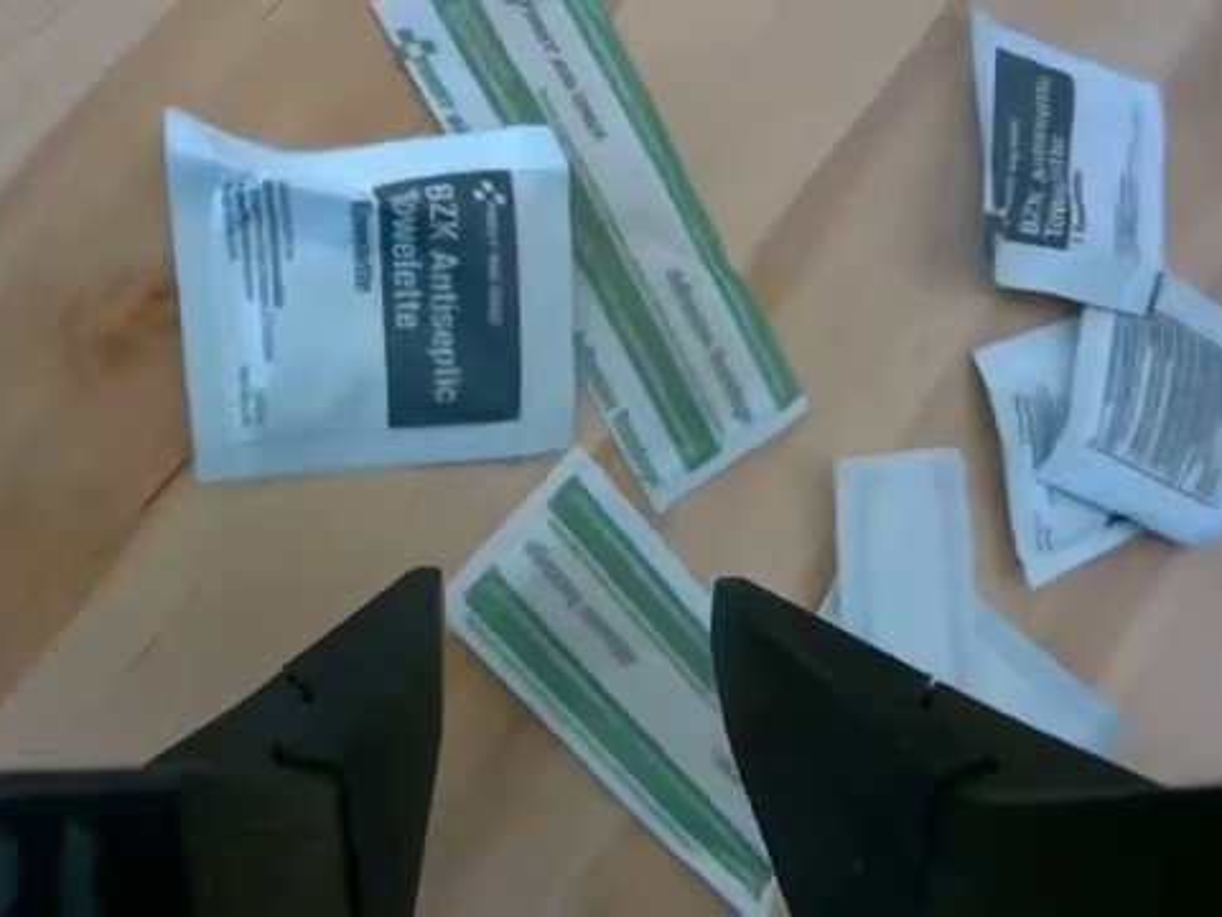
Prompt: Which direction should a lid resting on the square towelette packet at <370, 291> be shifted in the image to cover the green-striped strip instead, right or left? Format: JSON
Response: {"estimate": "right"}

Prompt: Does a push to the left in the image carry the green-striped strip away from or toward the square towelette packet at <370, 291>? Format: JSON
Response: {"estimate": "toward"}

